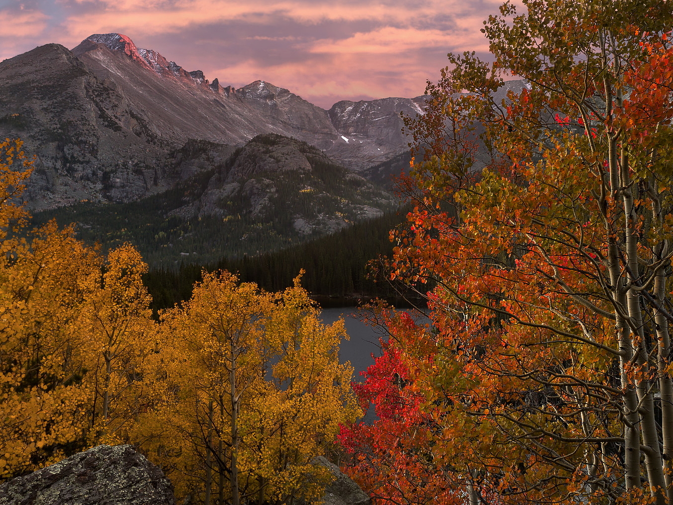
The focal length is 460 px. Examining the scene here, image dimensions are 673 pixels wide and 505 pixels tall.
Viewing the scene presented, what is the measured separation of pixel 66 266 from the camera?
19085mm

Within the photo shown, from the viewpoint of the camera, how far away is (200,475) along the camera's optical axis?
2540 cm

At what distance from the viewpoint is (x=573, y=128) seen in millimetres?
8884

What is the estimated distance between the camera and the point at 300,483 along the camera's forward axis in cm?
2261

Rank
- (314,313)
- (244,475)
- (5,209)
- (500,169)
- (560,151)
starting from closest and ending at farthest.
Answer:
1. (560,151)
2. (5,209)
3. (500,169)
4. (244,475)
5. (314,313)

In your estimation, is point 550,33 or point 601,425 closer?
point 550,33

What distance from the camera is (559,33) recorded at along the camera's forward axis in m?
7.51

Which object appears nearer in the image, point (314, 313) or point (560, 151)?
point (560, 151)

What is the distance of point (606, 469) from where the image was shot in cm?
823

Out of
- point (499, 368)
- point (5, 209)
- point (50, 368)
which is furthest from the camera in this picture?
point (50, 368)

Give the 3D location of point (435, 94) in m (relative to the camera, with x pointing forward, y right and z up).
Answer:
(13.40, 2.67, 4.45)

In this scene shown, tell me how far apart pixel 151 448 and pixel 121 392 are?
11.5 feet

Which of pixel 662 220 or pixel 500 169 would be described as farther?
pixel 500 169

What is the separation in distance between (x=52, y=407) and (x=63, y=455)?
19.2 feet

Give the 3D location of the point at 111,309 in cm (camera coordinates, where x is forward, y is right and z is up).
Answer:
(1875, -989, -250)

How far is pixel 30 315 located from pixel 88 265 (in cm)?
1399

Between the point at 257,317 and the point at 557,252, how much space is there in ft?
62.2

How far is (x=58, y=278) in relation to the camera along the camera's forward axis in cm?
1850

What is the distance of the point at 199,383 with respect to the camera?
76.6 feet

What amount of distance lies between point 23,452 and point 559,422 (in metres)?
10.7

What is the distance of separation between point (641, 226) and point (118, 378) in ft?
70.6

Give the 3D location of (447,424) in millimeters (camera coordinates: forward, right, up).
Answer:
(7884, 1752, -2836)

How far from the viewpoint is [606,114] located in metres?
7.51
